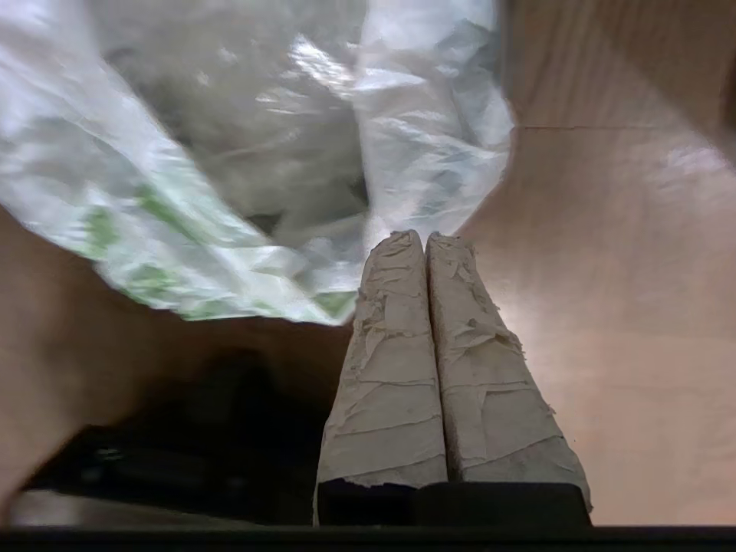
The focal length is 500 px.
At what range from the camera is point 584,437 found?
2.041 feet

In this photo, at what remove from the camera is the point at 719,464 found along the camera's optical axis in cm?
59.9

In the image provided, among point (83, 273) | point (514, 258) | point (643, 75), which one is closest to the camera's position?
point (643, 75)

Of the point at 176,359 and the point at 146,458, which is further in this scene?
the point at 176,359

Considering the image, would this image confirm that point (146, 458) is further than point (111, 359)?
No

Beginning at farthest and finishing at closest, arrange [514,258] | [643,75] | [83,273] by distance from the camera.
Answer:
[83,273], [514,258], [643,75]

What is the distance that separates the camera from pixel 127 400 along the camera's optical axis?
0.773 meters

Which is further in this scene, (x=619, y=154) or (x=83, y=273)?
(x=83, y=273)

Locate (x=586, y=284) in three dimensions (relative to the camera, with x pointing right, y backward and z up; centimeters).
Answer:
(23.4, -52.3, -0.9)

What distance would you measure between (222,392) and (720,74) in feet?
1.945

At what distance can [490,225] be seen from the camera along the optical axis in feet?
1.686

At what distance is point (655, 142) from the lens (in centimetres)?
44.6

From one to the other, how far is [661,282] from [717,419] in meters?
0.205

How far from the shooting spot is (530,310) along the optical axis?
551 millimetres

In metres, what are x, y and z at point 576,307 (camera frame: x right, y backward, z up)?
(0.229, -0.538, -0.035)

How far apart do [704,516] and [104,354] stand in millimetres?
863

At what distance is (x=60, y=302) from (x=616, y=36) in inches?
29.11

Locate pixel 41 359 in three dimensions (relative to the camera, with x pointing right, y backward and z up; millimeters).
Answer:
(-496, -761, -127)

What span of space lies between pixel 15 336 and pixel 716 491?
39.34 inches

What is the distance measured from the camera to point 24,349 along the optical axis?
2.490ft

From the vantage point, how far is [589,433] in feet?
2.027

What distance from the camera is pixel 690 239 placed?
0.479 m

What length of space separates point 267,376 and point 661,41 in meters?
0.564
